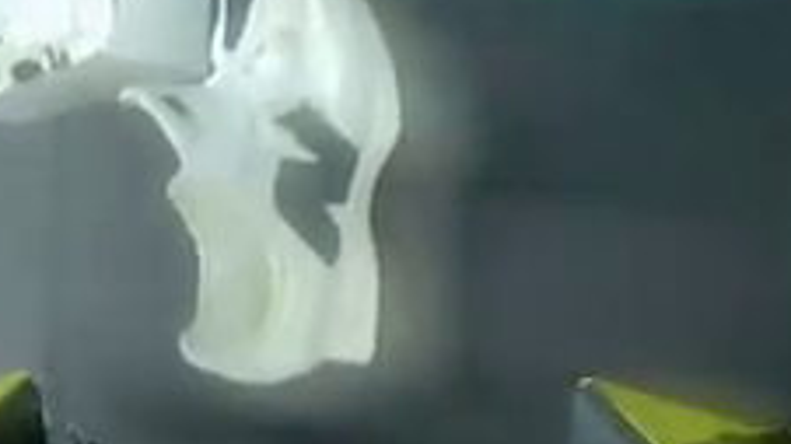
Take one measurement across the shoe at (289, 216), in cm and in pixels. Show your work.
Actual span ~ 23.3 cm
Edge pixels: (245, 21), (323, 362)
Span in pixels = sqrt((323 - 245)**2 + (362 - 21)**2) = 350 px
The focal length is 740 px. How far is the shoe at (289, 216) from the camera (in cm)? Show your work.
Distance from the camera = focal length * actual span / span in pixels = 740 * 23.3 / 350 = 49.3 cm
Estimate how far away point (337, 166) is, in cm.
46.8
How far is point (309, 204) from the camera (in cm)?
45.2
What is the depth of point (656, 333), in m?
0.352
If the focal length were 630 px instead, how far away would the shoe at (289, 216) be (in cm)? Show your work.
Distance from the camera = focal length * actual span / span in pixels = 630 * 23.3 / 350 = 41.9 cm
